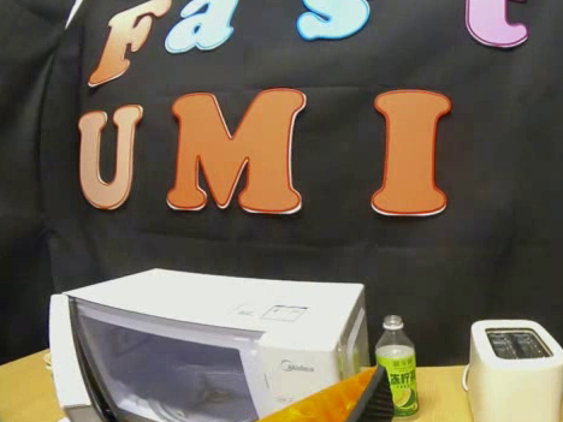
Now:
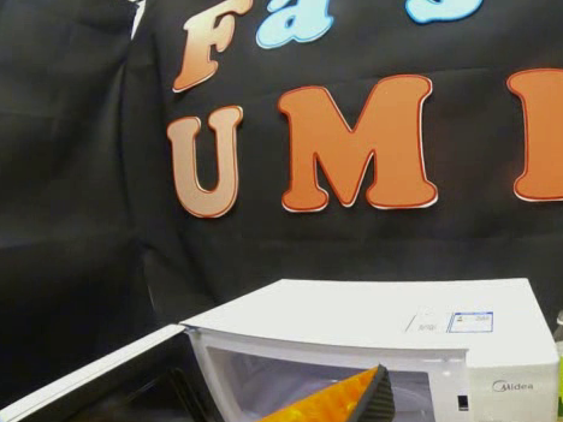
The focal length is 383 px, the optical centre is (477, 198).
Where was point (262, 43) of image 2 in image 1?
[169, 47]
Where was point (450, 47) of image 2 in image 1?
[329, 64]
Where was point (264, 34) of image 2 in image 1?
[172, 38]
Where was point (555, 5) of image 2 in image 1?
[434, 29]
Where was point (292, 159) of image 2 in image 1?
[179, 159]
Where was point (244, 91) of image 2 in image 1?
[147, 92]
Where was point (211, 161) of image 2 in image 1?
[111, 155]
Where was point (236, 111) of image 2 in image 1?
[137, 110]
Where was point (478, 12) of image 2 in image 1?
[360, 32]
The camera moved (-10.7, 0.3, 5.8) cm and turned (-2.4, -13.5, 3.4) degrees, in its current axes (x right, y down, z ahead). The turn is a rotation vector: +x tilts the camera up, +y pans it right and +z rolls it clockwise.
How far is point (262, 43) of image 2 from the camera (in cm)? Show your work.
Same point in image 1: (169, 47)
Lens distortion: too large to triangulate
Depth ≈ 77.1 cm
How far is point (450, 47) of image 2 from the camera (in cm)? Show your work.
Same point in image 1: (329, 64)
Lens distortion: too large to triangulate
Depth ≈ 73.9 cm
